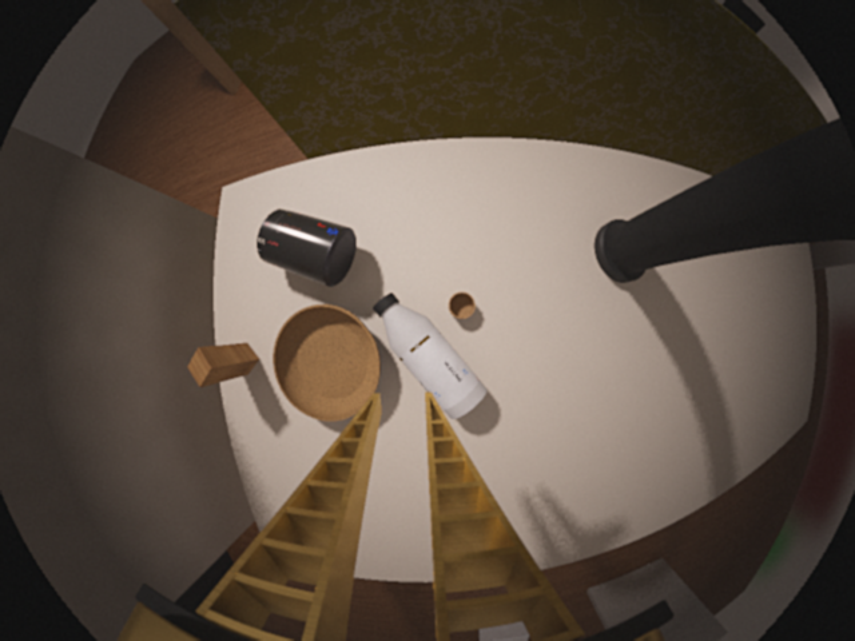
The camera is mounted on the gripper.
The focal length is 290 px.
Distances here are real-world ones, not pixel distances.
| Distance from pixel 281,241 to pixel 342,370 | 18 centimetres |
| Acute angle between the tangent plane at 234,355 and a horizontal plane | 90° |
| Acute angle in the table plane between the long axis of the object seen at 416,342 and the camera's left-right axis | 50° |
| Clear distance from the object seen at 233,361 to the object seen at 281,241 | 12 centimetres |
